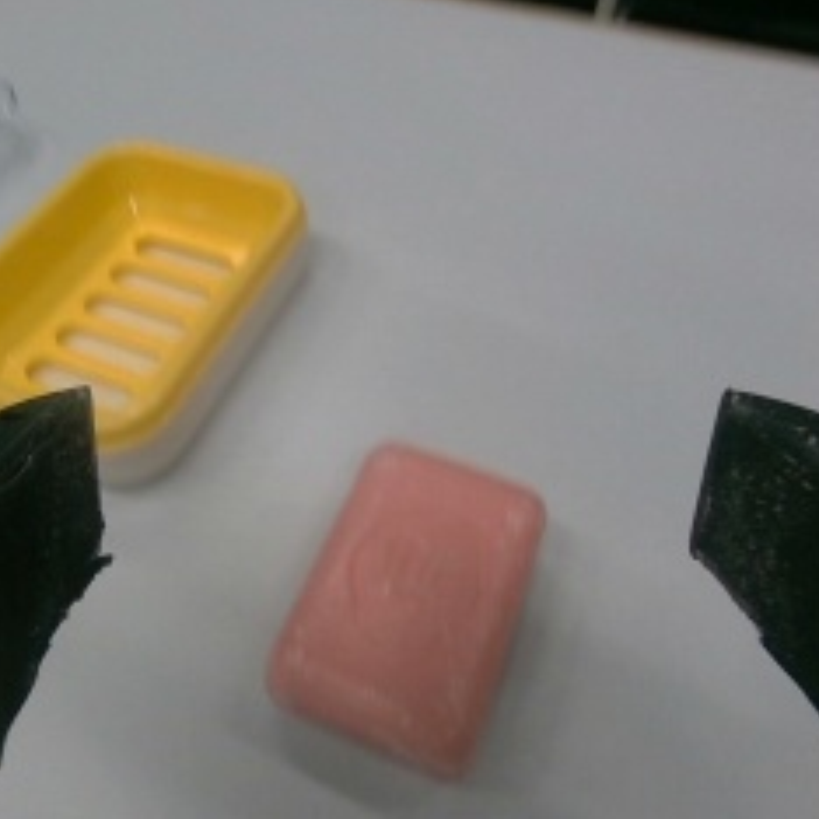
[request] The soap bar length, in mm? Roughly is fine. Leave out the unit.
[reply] 76
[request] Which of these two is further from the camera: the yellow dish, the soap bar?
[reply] yellow dish
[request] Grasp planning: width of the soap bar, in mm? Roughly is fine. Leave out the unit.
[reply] 51
